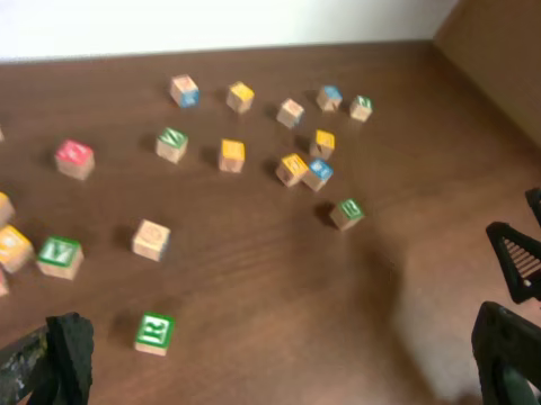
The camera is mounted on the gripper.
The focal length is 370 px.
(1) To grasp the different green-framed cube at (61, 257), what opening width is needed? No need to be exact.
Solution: 4 cm.
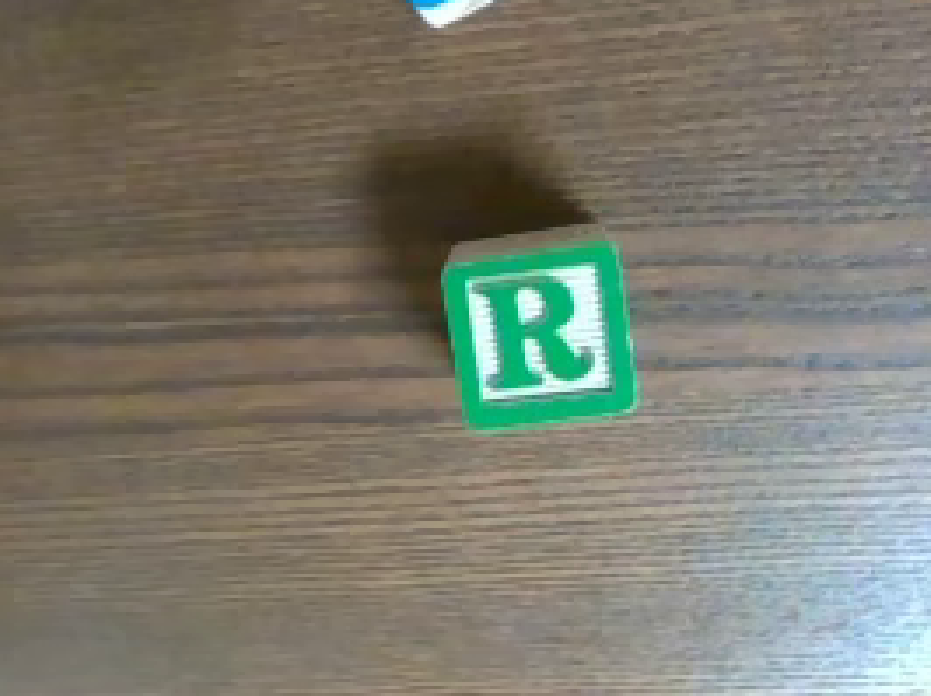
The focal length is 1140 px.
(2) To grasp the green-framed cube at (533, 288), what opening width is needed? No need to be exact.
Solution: 3 cm.
